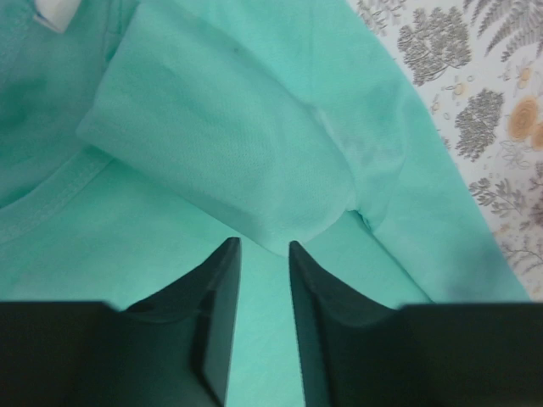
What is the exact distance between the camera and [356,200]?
264 mm

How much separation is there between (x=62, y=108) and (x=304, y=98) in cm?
14.0

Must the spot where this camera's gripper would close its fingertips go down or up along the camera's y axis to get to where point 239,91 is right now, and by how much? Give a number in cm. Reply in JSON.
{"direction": "up", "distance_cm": 7.3}

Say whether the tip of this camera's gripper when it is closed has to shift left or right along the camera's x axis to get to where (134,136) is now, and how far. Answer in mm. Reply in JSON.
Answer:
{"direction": "left", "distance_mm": 57}

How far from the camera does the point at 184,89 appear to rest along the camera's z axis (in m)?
0.149

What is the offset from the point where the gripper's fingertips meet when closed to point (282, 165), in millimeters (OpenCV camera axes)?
(11, -40, 27)

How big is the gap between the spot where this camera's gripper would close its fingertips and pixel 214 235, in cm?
8.3

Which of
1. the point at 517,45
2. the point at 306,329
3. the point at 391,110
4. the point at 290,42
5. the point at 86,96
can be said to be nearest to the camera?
the point at 306,329

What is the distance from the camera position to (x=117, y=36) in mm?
164

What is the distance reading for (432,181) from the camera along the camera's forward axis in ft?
0.954

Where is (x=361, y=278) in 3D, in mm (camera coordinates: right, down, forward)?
(87, 64, 297)

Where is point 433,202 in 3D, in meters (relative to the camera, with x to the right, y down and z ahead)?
(0.154, -0.004, 0.301)

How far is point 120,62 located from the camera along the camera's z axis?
0.140 meters

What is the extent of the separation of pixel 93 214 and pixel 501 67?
0.334 metres

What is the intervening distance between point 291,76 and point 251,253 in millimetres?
124

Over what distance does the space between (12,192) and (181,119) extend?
0.100m

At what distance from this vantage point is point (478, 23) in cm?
25.4

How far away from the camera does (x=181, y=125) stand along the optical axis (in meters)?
0.153

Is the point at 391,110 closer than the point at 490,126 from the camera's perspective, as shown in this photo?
Yes

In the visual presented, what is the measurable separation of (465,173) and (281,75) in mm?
209

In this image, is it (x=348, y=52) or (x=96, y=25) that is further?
(x=348, y=52)

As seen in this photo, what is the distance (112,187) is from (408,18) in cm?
22.7

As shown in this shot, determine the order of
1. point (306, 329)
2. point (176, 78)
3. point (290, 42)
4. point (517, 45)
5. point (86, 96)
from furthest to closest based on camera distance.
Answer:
point (517, 45) → point (290, 42) → point (86, 96) → point (176, 78) → point (306, 329)

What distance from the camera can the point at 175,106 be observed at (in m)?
0.150

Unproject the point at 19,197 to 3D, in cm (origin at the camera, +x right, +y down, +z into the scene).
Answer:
(-12.9, -0.5, 17.4)

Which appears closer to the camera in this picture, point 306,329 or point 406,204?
point 306,329

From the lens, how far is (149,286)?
215 mm
